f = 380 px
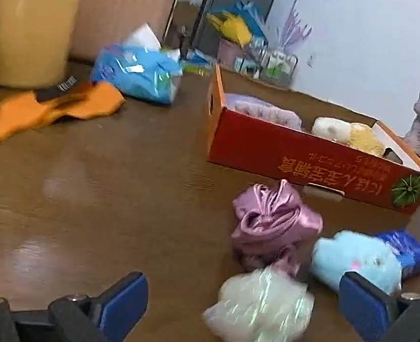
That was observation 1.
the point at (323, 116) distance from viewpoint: 657 millimeters
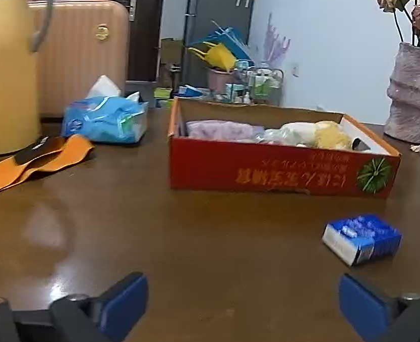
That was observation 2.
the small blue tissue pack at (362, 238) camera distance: 363 millimeters
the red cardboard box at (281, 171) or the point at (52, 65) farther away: the point at (52, 65)
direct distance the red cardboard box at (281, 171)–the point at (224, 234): 135 millimeters
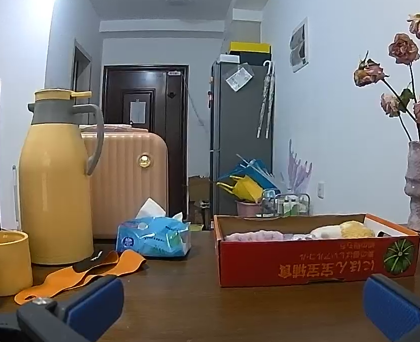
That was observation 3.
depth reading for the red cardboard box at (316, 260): 528 millimeters
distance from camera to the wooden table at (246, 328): 399 millimeters
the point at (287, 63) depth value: 2972 millimeters
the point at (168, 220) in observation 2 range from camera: 421 millimeters
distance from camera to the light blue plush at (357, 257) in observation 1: 299 millimeters
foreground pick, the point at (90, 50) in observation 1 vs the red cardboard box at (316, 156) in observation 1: the red cardboard box at (316, 156) in observation 1
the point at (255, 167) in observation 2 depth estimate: 483 millimeters
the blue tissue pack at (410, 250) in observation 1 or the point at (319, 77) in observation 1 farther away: the point at (319, 77) in observation 1
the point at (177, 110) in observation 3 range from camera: 5121 millimeters
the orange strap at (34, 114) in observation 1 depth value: 417 millimeters
